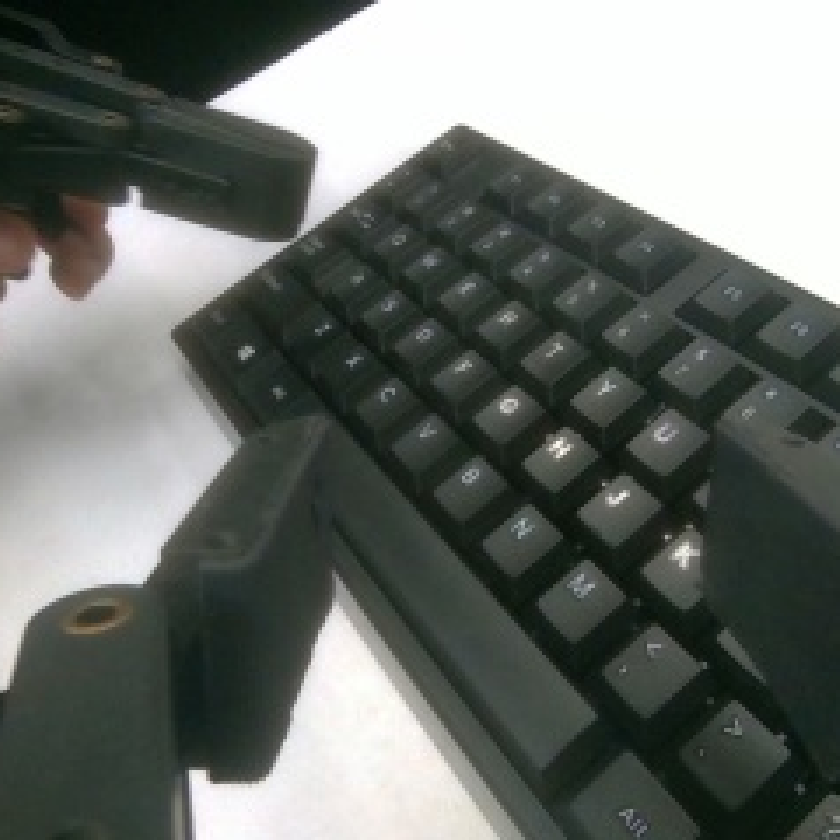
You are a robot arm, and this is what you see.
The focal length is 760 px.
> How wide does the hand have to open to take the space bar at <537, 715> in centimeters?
1.6 cm
